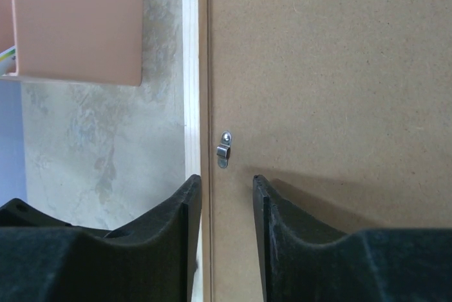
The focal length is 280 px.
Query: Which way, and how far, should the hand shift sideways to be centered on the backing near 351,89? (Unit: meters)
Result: 0.057 m to the right
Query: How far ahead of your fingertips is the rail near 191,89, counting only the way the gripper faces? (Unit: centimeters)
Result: about 7.7 cm
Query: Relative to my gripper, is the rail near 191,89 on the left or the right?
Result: left
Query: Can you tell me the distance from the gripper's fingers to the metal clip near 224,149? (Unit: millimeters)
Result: about 27 mm
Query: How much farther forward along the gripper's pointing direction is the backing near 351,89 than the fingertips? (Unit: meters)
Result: about 0.019 m
